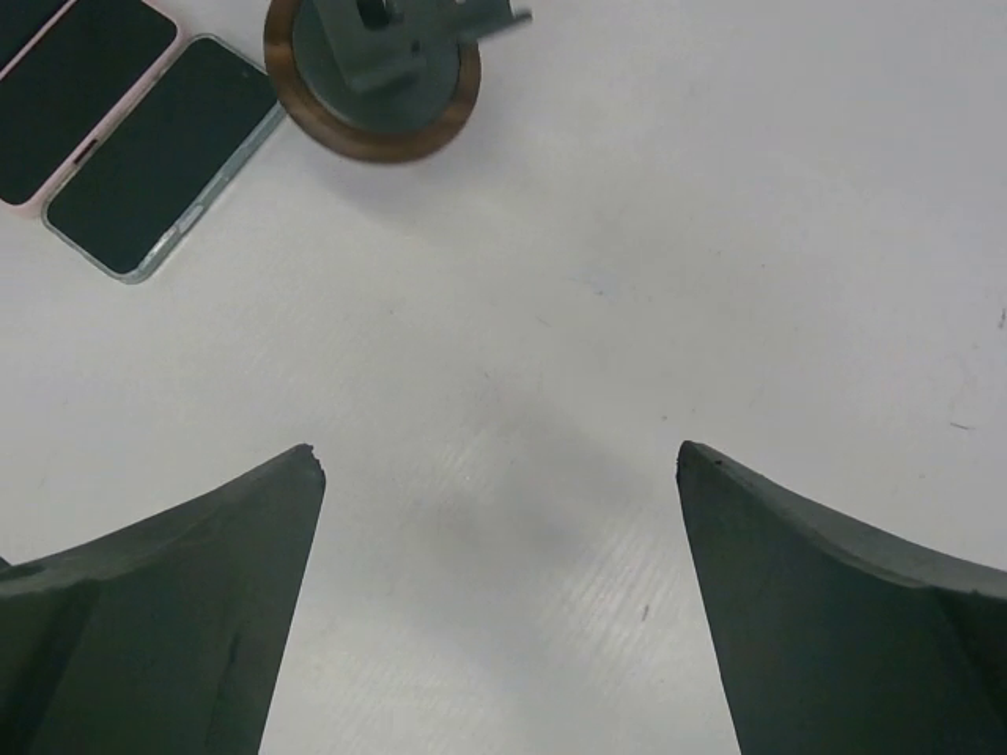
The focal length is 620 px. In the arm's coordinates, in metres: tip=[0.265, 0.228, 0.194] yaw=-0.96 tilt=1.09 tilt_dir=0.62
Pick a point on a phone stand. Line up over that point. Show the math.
Phone stand: pixel (375, 77)
Spot straight below the gripper: (508, 489)
Error right in the image ≈ -0.052 m
Error up in the image ≈ 0.157 m
Image right, in the arm's axes = (cos(yaw), sin(yaw)) = (cos(-0.96), sin(-0.96)) = (0.574, -0.819)
Image up, in the arm's axes = (-sin(yaw), cos(yaw)) = (0.819, 0.574)
Move = error right × image right + error up × image up = -0.052 × (0.574, -0.819) + 0.157 × (0.819, 0.574) = (0.099, 0.133) m
Target = tip + move = (0.265, 0.228) + (0.099, 0.133) = (0.364, 0.361) m
Length of the move = √(0.099² + 0.133²) = 0.166 m
Lined up to begin with (within 0.02 m)? 0.166 ≥ 0.02, so no
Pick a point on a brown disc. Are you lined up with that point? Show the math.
Brown disc: pixel (348, 140)
Spot straight below the gripper: (508, 489)
Error right in the image ≈ -0.067 m
Error up in the image ≈ 0.142 m
Image right, in the arm's axes = (cos(yaw), sin(yaw)) = (cos(-0.96), sin(-0.96)) = (0.574, -0.819)
Image up, in the arm's axes = (-sin(yaw), cos(yaw)) = (0.819, 0.574)
Move = error right × image right + error up × image up = -0.067 × (0.574, -0.819) + 0.142 × (0.819, 0.574) = (0.078, 0.136) m
Target = tip + move = (0.265, 0.228) + (0.078, 0.136) = (0.343, 0.364) m
Length of the move = √(0.078² + 0.136²) = 0.157 m
Lined up (within 0.02 m)? 0.157 ≥ 0.02, so no
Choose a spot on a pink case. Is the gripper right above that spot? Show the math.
Pink case: pixel (131, 98)
Spot straight below the gripper: (508, 489)
Error right in the image ≈ -0.225 m
Error up in the image ≈ 0.228 m
Image right, in the arm's axes = (cos(yaw), sin(yaw)) = (cos(-0.96), sin(-0.96)) = (0.574, -0.819)
Image up, in the arm's axes = (-sin(yaw), cos(yaw)) = (0.819, 0.574)
Move = error right × image right + error up × image up = -0.225 × (0.574, -0.819) + 0.228 × (0.819, 0.574) = (0.058, 0.315) m
Target = tip + move = (0.265, 0.228) + (0.058, 0.315) = (0.323, 0.543) m
Length of the move = √(0.058² + 0.315²) = 0.320 m
Lined up (within 0.02 m)? 0.320 ≥ 0.02, so no
